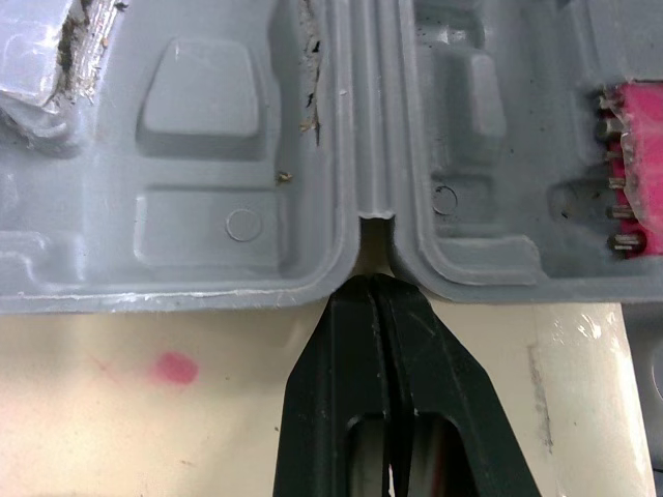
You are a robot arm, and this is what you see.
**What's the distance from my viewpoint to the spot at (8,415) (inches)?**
3.3 in

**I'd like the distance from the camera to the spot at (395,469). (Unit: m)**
0.064 m

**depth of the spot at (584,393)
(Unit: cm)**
10.7 cm

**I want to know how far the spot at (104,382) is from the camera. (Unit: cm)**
8.9 cm

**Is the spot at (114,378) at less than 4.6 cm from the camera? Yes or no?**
no

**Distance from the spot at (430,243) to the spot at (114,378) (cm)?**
7.5 cm

